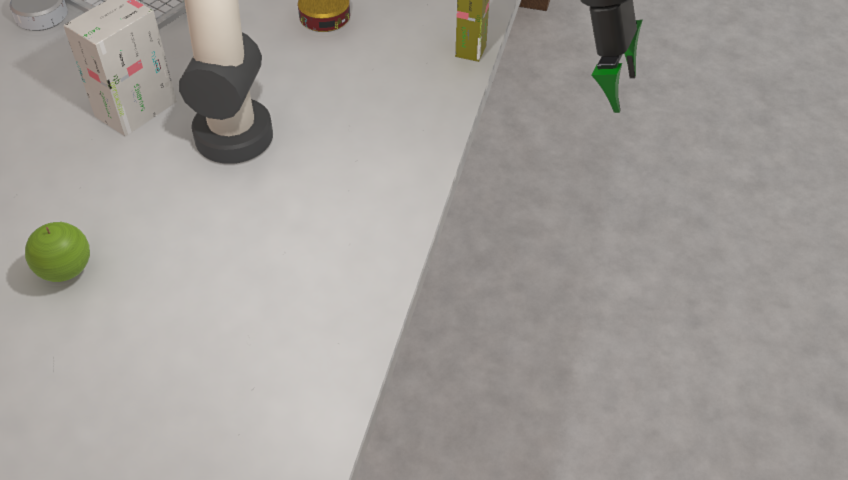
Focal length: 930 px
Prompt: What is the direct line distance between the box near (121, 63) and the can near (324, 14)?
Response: About 0.36 m.

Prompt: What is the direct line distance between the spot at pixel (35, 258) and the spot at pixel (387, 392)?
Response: About 1.02 m.

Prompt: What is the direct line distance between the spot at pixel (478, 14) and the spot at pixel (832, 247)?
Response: About 1.33 m.

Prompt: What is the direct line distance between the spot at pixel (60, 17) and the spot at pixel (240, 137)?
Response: About 0.46 m.

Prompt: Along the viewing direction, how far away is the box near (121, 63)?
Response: About 1.29 m.

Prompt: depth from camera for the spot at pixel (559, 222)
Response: About 2.35 m.

